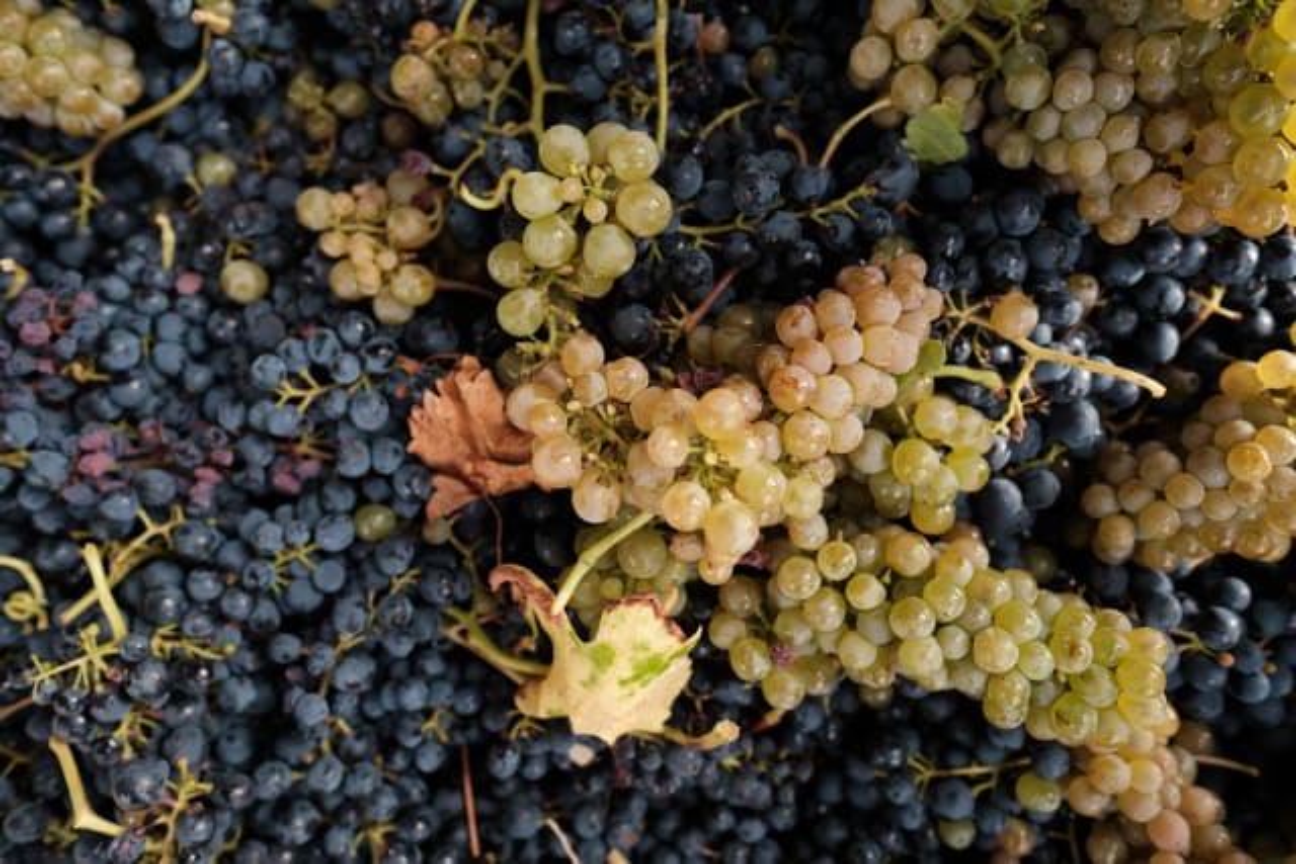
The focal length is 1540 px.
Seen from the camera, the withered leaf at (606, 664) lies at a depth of 44.0 centimeters.
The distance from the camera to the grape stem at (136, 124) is 49.3 centimeters.
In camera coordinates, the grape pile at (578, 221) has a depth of 44.5 centimeters.
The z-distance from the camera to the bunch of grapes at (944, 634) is 44.0 centimeters.
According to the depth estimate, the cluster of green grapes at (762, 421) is 42.7 centimeters from the camera.
